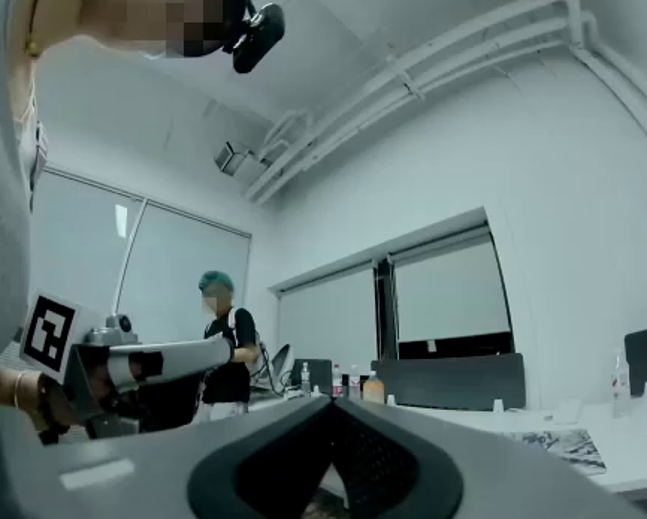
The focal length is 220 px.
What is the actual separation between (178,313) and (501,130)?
273.3cm

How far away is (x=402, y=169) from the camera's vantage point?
155.4 centimetres

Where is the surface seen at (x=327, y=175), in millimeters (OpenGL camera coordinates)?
(40, 827, -2193)

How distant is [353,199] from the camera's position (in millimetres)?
1835

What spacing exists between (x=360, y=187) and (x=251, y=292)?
1.474 metres

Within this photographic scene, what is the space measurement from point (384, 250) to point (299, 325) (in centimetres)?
107.4

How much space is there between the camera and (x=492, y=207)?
103.0 centimetres

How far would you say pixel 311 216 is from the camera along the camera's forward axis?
7.200ft

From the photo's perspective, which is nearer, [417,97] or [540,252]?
[540,252]

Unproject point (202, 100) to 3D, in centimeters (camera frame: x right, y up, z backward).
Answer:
(-152.6, 203.1, -243.3)

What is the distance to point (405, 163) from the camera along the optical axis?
5.067 feet

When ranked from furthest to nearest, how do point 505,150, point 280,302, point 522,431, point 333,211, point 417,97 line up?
point 280,302, point 333,211, point 417,97, point 505,150, point 522,431

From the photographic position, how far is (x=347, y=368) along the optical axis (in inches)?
51.73

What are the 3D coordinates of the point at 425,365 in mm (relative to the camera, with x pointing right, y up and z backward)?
(503, -518, -974)

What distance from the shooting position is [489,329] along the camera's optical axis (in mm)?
1012

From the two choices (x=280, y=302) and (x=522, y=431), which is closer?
(x=522, y=431)

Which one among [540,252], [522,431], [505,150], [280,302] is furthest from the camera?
[280,302]

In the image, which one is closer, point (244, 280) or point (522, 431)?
point (522, 431)

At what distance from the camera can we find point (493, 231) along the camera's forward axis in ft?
3.264

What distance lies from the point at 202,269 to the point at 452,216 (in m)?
2.080

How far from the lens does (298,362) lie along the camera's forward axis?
1.609m

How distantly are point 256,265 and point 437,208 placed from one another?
1.845m

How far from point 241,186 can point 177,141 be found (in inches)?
34.61
